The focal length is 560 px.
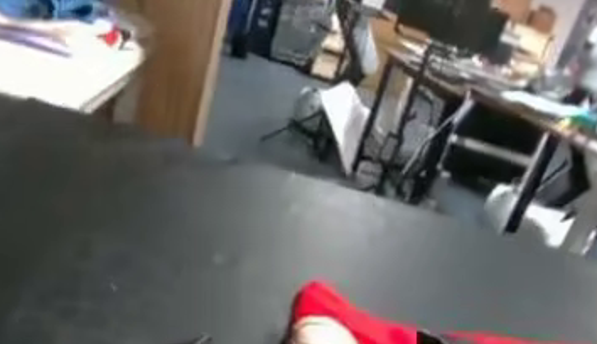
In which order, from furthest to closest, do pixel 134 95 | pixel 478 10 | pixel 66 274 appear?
pixel 478 10
pixel 134 95
pixel 66 274

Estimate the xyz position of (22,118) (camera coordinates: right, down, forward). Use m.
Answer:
(-0.263, -0.050, 0.529)

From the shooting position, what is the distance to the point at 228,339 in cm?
31.8

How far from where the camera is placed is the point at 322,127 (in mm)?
3589

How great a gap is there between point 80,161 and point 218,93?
370.2cm

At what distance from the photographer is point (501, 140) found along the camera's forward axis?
3.99 m

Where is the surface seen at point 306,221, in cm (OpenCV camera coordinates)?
(0.7, 4.6, 51.1)

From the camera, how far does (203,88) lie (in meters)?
1.01

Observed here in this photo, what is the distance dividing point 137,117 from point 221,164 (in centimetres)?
66.5

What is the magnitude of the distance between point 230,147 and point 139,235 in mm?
2749

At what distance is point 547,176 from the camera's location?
123.71 inches

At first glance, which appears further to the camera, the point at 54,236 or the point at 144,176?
the point at 144,176

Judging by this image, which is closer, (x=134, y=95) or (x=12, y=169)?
(x=12, y=169)

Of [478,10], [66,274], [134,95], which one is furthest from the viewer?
[478,10]

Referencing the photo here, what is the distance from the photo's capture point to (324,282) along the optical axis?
1.371 feet

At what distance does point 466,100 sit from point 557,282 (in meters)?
1.71

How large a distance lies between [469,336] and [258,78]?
4738mm

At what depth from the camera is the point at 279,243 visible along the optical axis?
0.45 m

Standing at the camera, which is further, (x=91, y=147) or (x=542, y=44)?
(x=542, y=44)

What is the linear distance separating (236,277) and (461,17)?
1.98 meters

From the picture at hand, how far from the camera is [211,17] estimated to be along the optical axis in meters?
0.98

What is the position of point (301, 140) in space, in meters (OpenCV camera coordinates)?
(0.016, -0.195, 3.623)

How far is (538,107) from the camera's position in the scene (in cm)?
193.4
